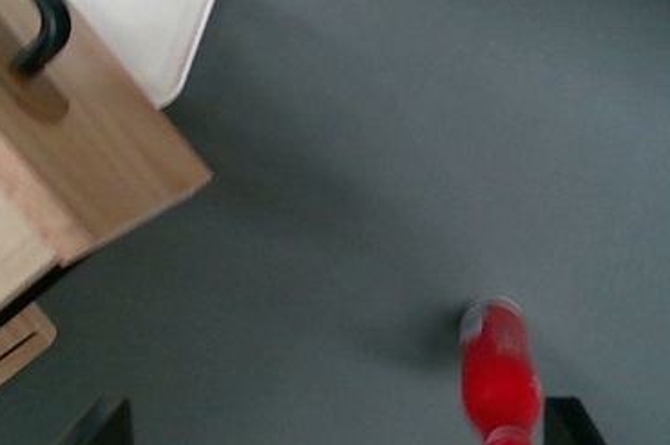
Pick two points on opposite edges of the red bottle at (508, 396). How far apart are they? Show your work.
Actual size ≈ 5.2 cm
Opposite edges: (464, 406), (540, 389)
Size in the image = sqrt((540 - 464)^2 + (406 - 389)^2) = 78 px
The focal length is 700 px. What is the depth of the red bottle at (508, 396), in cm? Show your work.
Distance from the camera = focal length * actual size / size in the image = 700 * 5.2 / 78 = 46.7 cm
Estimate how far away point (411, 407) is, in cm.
58.7
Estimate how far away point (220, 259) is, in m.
0.577
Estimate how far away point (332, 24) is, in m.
0.527
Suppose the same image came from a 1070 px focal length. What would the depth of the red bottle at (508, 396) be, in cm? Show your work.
Distance from the camera = focal length * actual size / size in the image = 1070 * 5.2 / 78 = 71.3 cm
